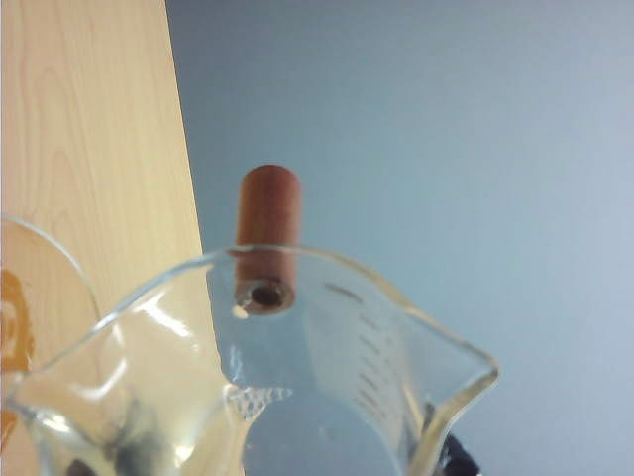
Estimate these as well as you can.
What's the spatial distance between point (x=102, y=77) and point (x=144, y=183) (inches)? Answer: around 4.1 inches
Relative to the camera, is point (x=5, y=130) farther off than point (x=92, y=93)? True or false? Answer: false
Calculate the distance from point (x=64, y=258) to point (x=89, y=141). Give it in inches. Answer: around 4.3 inches
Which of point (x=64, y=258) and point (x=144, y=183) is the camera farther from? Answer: point (x=144, y=183)
